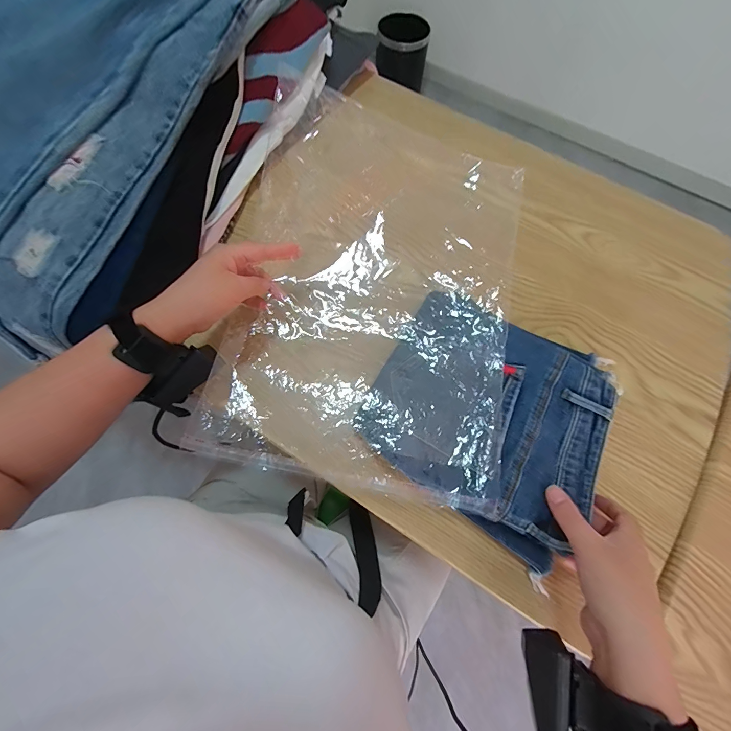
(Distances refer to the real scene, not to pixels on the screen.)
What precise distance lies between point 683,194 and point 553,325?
1841mm

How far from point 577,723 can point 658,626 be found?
0.291 feet

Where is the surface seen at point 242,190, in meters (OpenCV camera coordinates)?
(-0.171, -0.243, 0.477)

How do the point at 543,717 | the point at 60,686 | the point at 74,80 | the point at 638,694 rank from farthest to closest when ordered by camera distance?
1. the point at 74,80
2. the point at 543,717
3. the point at 638,694
4. the point at 60,686

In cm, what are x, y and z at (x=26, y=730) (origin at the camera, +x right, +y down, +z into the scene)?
(-12.7, 13.7, 12.9)

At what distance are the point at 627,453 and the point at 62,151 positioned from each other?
28.18 inches

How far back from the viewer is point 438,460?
1.070ft

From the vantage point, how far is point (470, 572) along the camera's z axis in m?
0.348

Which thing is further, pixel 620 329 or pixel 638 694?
pixel 620 329

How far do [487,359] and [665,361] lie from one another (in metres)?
0.248

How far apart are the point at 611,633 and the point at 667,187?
2.132m

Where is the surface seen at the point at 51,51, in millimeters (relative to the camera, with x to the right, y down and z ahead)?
(-343, -343, 375)

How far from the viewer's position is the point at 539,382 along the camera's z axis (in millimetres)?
354

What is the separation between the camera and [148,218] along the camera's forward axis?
1.369 ft

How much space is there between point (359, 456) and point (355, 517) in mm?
284

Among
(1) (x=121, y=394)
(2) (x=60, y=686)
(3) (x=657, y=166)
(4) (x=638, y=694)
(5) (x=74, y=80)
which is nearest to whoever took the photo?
(2) (x=60, y=686)

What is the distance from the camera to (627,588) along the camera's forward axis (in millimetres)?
244

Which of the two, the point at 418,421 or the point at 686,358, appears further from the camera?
the point at 686,358

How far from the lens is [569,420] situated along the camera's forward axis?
0.341m

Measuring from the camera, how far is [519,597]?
34.5 centimetres

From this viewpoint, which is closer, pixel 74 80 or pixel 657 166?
pixel 74 80

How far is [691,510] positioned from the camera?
1.203ft

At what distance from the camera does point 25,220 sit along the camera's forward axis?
0.380m
